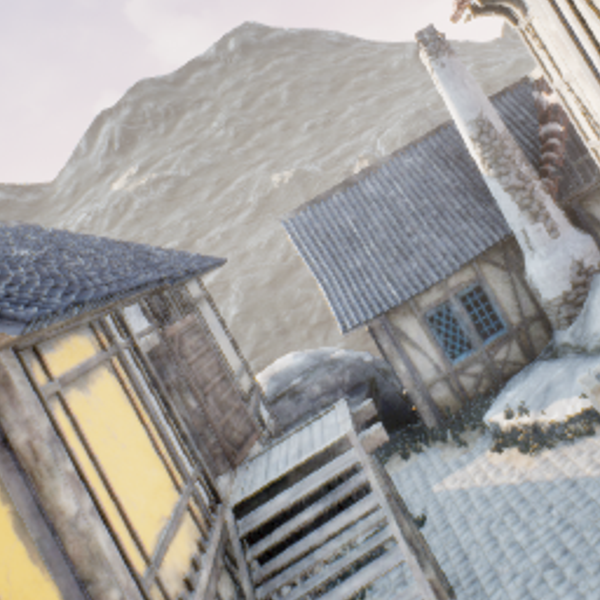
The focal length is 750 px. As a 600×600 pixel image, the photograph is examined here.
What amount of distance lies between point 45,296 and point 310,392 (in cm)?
1342

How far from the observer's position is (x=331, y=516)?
9987 millimetres

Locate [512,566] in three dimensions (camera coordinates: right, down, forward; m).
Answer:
(3.04, 3.55, 11.36)

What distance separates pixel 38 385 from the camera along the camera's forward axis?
6771 mm

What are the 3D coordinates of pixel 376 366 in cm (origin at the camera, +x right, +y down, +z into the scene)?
(209, 152, 2031)

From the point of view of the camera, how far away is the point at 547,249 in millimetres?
16218

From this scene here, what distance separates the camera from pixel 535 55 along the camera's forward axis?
29.9 ft

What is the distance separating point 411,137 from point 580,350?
5890 cm

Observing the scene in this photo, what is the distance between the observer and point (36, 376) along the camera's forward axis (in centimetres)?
691

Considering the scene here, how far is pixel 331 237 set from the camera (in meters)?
18.7

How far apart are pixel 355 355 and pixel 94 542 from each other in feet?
45.3

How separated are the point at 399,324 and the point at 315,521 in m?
8.23

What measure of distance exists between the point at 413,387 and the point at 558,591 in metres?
7.84

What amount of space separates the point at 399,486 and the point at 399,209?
623 centimetres

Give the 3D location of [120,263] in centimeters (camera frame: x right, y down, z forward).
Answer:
(-253, -64, 1128)

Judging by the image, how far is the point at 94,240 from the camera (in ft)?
56.7

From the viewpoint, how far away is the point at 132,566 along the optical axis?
271 inches

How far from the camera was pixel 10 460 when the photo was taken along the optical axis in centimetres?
644
